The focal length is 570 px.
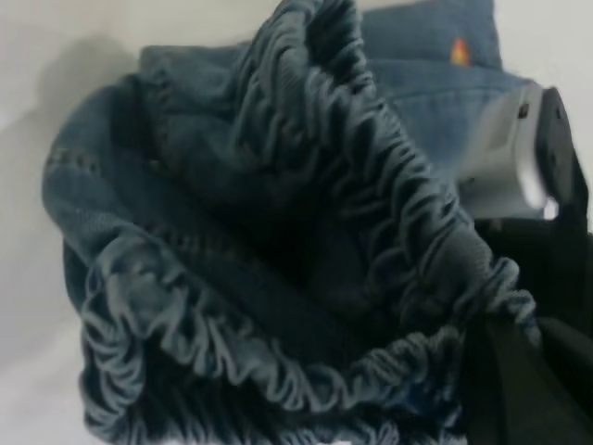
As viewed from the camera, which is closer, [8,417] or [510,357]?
[510,357]

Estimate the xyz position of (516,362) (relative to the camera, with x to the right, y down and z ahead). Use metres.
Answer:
(0.039, 0.024, 0.104)

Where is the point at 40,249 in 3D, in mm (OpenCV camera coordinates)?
(-116, 9, 252)

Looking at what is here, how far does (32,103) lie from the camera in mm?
247

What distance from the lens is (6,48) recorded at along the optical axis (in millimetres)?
238

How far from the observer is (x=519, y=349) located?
0.355ft

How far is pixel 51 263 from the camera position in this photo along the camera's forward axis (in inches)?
10.06

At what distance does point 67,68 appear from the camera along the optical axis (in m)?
0.254

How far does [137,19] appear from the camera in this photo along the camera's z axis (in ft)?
0.894

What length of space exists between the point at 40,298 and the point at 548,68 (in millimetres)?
499

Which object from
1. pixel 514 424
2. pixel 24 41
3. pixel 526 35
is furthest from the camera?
pixel 526 35

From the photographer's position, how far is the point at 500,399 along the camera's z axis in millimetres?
92

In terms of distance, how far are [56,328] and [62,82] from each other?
11.1 cm

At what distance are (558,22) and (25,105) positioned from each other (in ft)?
1.661

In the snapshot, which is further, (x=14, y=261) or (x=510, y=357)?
(x=14, y=261)

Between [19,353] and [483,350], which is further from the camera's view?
[19,353]

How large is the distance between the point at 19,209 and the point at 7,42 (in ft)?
0.229

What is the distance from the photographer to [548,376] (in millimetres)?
98

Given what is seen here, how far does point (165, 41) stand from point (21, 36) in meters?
0.065

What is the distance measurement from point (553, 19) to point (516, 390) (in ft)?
1.816

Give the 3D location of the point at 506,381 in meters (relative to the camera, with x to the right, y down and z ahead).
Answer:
(0.034, 0.026, 0.097)

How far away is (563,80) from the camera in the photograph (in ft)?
1.886

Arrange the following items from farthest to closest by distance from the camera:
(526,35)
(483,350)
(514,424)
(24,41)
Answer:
(526,35), (24,41), (483,350), (514,424)
